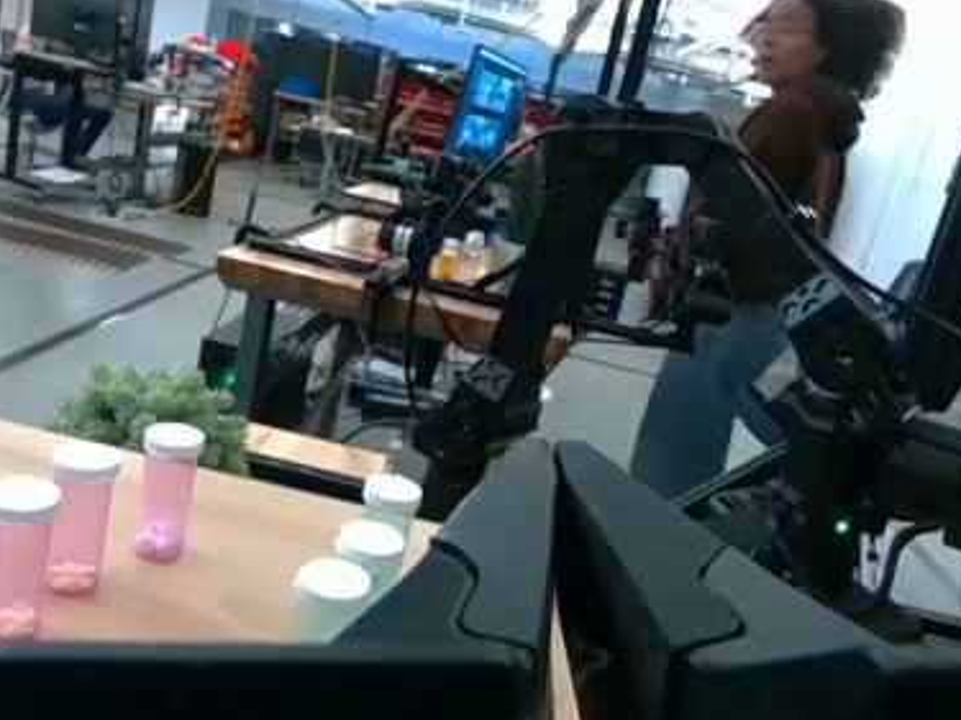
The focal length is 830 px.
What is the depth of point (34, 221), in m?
4.665
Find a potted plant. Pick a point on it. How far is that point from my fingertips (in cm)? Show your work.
Where the fingertips would meet: at (566, 482), depth ~ 11.0 cm
Potted plant: at (129, 398), depth ~ 60.4 cm
Forward = object depth - fingertip depth = 60.4 - 11.0 = 49.4 cm
Right of the fingertips ~ -27.3 cm
Down from the fingertips ~ 2.6 cm
Total distance = sqrt(forward**2 + right**2 + down**2) = sqrt(49.4**2 + (-27.3)**2 + 2.6**2) = 56.5 cm
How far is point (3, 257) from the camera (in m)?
3.921
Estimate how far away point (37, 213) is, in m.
4.791
